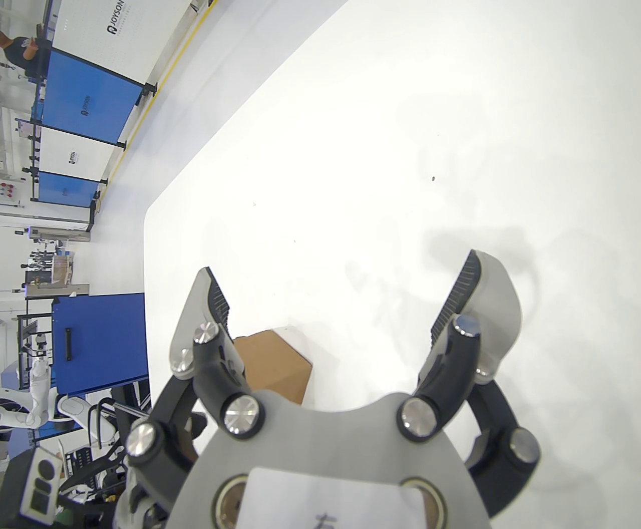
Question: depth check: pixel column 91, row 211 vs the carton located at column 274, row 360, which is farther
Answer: Pixel column 91, row 211.

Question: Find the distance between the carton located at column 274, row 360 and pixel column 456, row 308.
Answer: 218 millimeters.

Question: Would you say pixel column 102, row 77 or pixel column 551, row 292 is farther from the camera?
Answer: Pixel column 102, row 77.

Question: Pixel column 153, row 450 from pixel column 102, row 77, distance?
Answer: 4407 millimeters.

